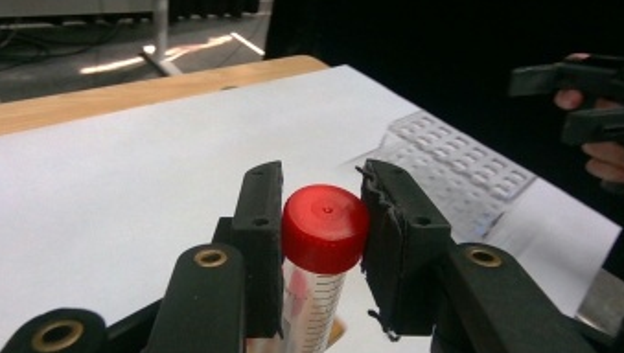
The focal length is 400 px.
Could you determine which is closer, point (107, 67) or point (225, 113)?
point (225, 113)

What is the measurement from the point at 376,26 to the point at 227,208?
1.15 meters

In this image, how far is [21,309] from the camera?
0.27 metres

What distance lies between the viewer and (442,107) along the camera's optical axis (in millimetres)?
1251

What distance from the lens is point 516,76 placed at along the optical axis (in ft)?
1.26

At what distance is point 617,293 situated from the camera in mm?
1274

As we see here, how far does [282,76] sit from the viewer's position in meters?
0.71

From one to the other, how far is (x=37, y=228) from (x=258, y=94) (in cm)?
36.0

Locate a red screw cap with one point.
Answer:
[323,228]

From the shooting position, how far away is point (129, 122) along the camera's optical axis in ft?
1.54

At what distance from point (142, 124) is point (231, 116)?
0.12m

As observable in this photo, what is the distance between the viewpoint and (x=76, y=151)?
0.41 meters

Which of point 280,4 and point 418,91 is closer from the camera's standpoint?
point 418,91

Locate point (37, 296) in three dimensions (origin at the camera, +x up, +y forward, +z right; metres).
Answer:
(-0.088, 0.277, -0.201)

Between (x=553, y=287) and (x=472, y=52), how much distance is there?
871 millimetres

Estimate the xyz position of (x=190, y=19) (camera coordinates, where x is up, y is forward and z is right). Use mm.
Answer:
(966, 2419, -749)

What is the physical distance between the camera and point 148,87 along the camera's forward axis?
0.58 meters

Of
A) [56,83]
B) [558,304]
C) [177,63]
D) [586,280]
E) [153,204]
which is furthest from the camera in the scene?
[177,63]
